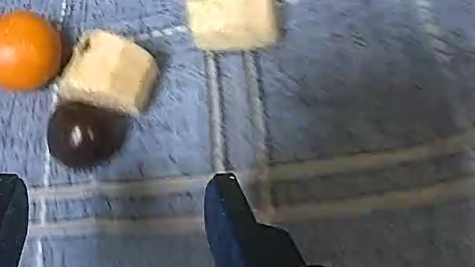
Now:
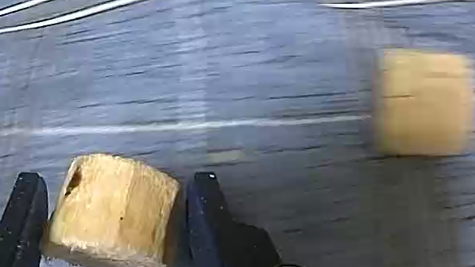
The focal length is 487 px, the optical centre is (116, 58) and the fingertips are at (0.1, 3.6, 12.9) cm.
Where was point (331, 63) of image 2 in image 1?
out of view
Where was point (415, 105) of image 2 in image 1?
[210, 7]
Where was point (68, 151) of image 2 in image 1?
out of view
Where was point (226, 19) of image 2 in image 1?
out of view
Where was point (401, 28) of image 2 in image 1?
out of view
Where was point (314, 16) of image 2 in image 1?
out of view
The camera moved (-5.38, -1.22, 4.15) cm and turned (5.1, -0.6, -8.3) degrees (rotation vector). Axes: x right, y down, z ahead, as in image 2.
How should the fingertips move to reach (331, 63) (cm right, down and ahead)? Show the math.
Same point in image 1: out of view, so can't triangulate
Depth by eye ≈ 17.5 cm
Right of the camera ≈ 8.3 cm
Down from the camera ≈ 0.2 cm
From the fingertips = (right, down, depth) − fingertips = (8.3, 0.2, 17.5) − (0.1, 3.6, 12.9) = (8.2, -3.4, 4.6) cm
Between the fingers? no
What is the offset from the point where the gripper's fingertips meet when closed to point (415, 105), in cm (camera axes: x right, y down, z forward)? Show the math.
Same point in image 1: (210, 7)
Lens distortion: too large to triangulate
Depth by eye ≈ 12.5 cm
Right of the camera ≈ 8.9 cm
Down from the camera ≈ 1.4 cm
From the fingertips = (right, down, depth) − fingertips = (8.9, 1.4, 12.5) − (0.1, 3.6, 12.9) = (8.8, -2.2, -0.4) cm
Between the fingers? no
